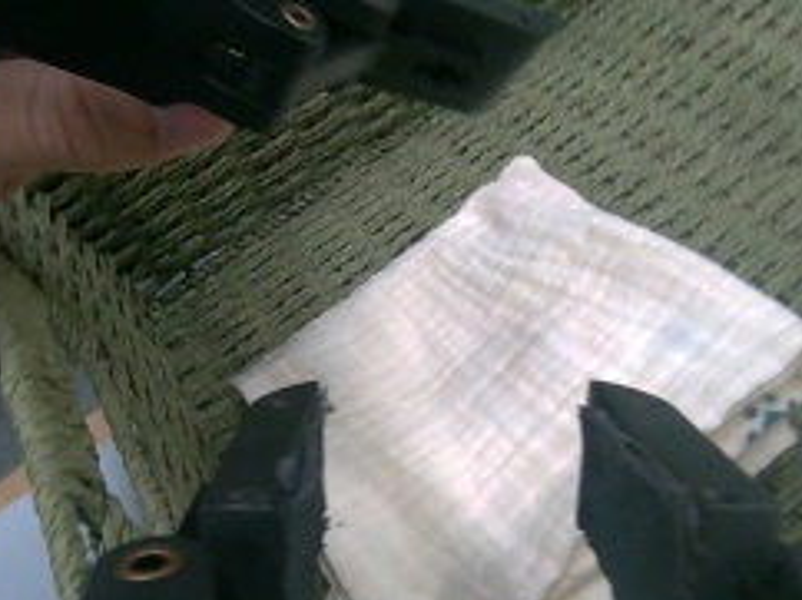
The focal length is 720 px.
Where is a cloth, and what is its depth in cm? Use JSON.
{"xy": [541, 300], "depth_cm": 23.1}
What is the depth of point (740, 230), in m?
0.248
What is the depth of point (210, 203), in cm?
30.4
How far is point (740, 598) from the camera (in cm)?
7.3
